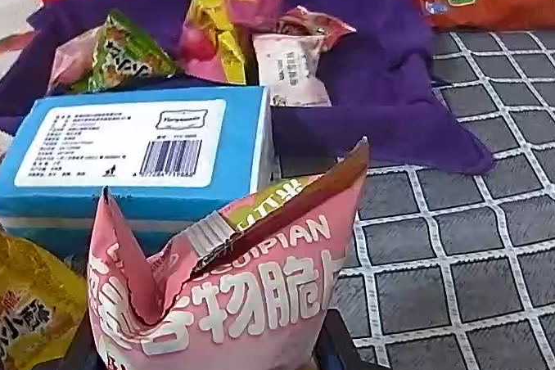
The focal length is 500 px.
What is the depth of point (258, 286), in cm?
8.7
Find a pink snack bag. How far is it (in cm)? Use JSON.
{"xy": [205, 331], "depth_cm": 8.6}
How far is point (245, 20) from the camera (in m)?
0.348
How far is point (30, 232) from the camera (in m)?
0.282
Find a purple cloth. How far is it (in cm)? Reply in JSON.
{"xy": [377, 69], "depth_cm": 36.6}
